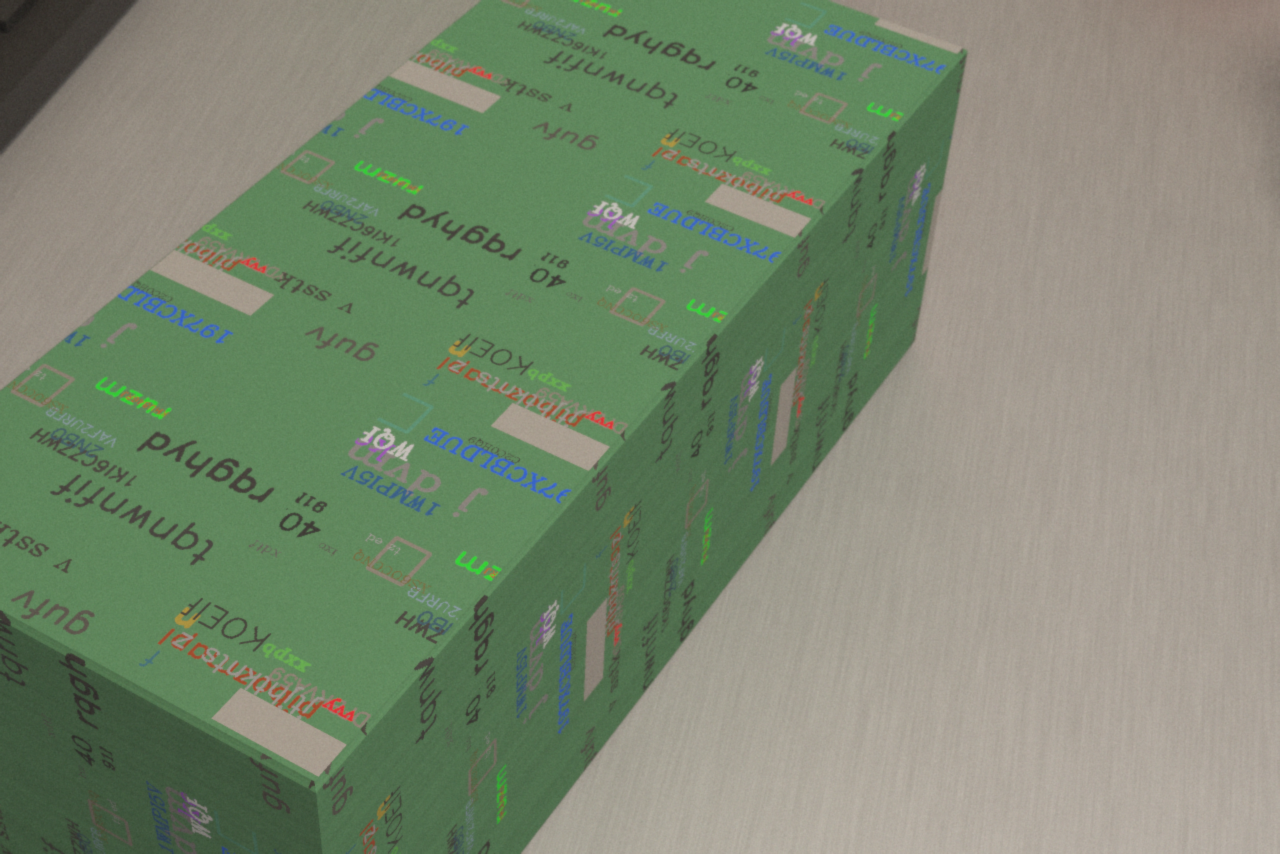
I need to know which is nearer the camera, pixel (172, 853) or pixel (1202, 799). Answer in JSON.
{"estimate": "pixel (172, 853)"}

I need to know which is nearer the camera, pixel (121, 252) or pixel (848, 254). Answer in JSON.
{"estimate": "pixel (848, 254)"}

I need to know which is nearer the camera, pixel (79, 740) or pixel (1125, 730). Answer in JSON.
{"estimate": "pixel (79, 740)"}

Tell me the distance from the viewpoint to pixel (1230, 275). In m, please. No need to be exact. Answer in JSON.
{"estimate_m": 0.43}

So how far is pixel (1230, 275) from pixel (848, 254) (m)? No need to be exact. Answer in JSON.
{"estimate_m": 0.12}

How far apart, point to point, are pixel (79, 740) and pixel (1202, 799) (m)? No need to be exact. Answer in JSON.
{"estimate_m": 0.18}

how far pixel (121, 252) from pixel (172, 853)
In m, please. No need to be exact. Answer in JSON.
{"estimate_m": 0.17}

